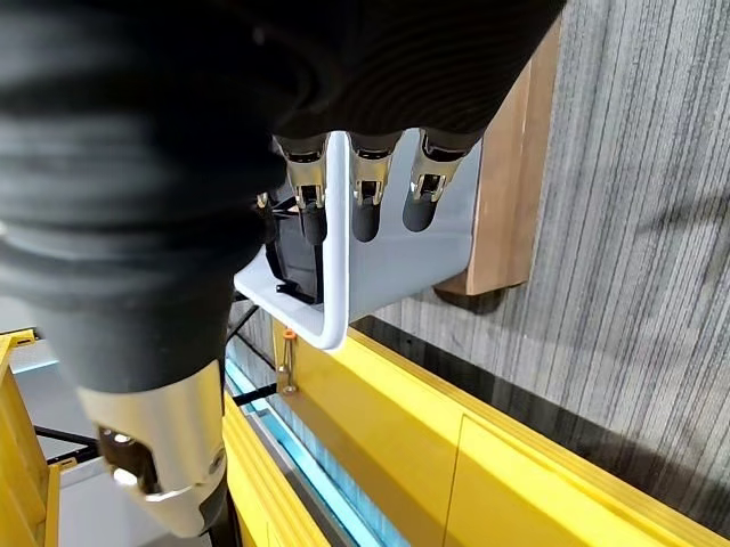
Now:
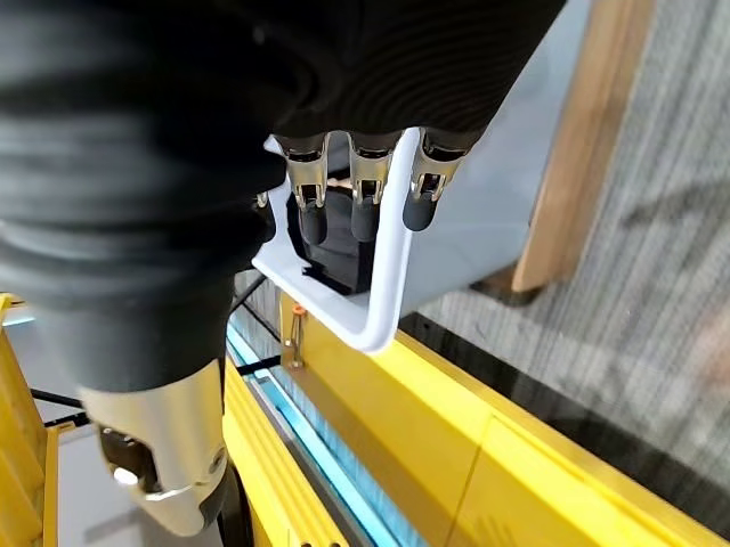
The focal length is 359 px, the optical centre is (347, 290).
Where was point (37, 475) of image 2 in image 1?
[39, 510]
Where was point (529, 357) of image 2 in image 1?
[502, 361]
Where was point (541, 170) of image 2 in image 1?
[470, 186]
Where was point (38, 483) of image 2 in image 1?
[40, 518]
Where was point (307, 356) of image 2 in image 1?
[300, 380]
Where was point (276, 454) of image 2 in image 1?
[260, 461]
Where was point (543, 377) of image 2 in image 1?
[516, 379]
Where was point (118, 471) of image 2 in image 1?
on the gripper
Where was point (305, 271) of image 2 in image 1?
[279, 288]
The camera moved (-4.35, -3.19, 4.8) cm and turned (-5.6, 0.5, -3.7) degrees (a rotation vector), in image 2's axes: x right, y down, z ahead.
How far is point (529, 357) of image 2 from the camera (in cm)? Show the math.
In image 1: (502, 361)
Lens distortion: small
Without the rotation = (502, 361) rotated by (5.6, -0.5, 3.7) degrees = (492, 334)
Parallax in x = 492 - 529 = -37 px
Pixels from centre = 492 - 347 = 145 px
Depth = (focal length * move right - pixels from centre * move ahead) / parallax = (359 * (-4.35) - 145 * 4.8) / (-37) = (-1561.65 - 696) / (-37) = -2257.65 / (-37) = 61.0 cm
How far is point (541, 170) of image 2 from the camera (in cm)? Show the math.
In image 1: (470, 186)
Lens distortion: small
Without the rotation = (470, 186) rotated by (5.6, -0.5, 3.7) degrees = (478, 156)
Parallax in x = 478 - 541 = -63 px
Pixels from centre = 478 - 347 = 131 px
Depth = (focal length * move right - pixels from centre * move ahead) / parallax = (359 * (-4.35) - 131 * 4.8) / (-63) = (-1561.65 - 628.8) / (-63) = -2190.45 / (-63) = 34.8 cm
